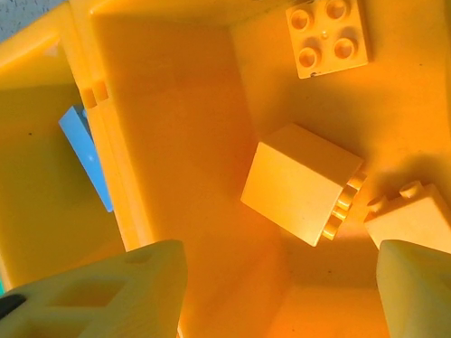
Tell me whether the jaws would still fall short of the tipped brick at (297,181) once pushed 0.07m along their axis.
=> No.
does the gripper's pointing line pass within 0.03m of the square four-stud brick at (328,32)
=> No.
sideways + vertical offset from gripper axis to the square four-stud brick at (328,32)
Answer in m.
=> It's 0.02m to the right and 0.04m up in the gripper's frame.
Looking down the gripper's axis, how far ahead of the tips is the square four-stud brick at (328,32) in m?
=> The square four-stud brick at (328,32) is 0.08m ahead.
